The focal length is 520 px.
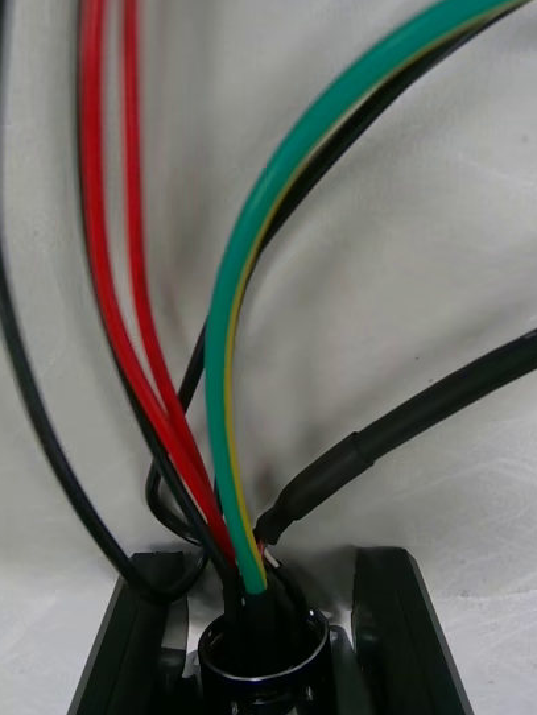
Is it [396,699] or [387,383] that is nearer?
[396,699]

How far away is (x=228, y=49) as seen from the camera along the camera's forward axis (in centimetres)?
7.1

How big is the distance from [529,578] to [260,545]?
6.0 cm

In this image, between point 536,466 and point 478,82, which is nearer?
point 478,82

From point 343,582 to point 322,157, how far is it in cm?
8.6

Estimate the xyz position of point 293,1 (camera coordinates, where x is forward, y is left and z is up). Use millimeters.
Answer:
(68, -3, 48)

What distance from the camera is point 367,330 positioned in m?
0.087

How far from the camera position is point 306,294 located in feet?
0.280

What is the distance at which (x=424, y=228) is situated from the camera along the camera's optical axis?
80mm

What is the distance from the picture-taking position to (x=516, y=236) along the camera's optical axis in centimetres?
7.9

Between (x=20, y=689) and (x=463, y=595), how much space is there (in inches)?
4.12

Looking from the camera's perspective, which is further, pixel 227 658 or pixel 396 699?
pixel 227 658

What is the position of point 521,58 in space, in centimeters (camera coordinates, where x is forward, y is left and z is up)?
(6.8, -3.5, 4.1)

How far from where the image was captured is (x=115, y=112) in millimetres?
76

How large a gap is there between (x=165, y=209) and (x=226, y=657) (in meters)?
0.076

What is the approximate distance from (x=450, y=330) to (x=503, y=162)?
27 millimetres

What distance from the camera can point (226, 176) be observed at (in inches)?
3.07

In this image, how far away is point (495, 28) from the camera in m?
0.066

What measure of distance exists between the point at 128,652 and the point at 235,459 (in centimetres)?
3.2

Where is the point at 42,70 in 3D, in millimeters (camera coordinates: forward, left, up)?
(74, 33, 42)

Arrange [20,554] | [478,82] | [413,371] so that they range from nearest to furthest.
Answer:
[478,82], [413,371], [20,554]

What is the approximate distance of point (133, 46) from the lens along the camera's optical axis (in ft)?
0.233

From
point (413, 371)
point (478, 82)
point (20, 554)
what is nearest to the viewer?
point (478, 82)
